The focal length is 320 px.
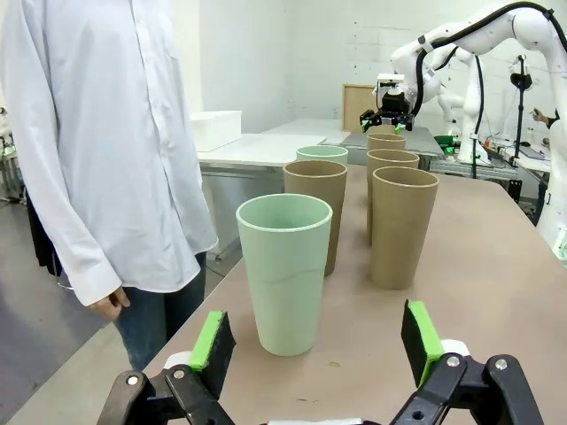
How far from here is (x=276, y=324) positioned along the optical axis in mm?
305

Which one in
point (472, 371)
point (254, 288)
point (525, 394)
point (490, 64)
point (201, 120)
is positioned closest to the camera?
point (525, 394)

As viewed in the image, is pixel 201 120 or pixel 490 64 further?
pixel 490 64

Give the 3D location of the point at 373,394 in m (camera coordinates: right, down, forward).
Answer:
(0.086, 0.171, 0.271)

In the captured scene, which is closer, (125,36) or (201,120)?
(125,36)

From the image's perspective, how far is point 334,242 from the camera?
45.4cm

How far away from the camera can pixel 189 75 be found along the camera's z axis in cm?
186.2

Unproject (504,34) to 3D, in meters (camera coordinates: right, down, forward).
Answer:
(0.520, -0.435, 0.538)

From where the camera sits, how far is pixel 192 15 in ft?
5.555

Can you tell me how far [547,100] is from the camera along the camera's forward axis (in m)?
2.456

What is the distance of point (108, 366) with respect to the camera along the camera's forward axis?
4.194 ft

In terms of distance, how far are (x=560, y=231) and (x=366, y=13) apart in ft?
10.753

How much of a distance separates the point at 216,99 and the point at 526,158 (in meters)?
2.214

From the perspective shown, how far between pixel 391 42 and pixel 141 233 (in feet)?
11.521

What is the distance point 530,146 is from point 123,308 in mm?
2954

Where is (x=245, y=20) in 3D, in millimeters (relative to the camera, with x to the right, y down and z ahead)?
(-313, -1600, 2253)

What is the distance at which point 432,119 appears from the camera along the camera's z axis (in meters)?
3.064

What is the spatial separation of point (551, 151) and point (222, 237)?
6.707 feet

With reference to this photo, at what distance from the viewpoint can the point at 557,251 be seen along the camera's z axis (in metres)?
0.689

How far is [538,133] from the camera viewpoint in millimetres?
2433

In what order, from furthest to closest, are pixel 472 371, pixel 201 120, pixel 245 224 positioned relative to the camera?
pixel 201 120, pixel 245 224, pixel 472 371

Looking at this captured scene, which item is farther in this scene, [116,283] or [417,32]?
[417,32]

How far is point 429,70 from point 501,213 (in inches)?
17.56
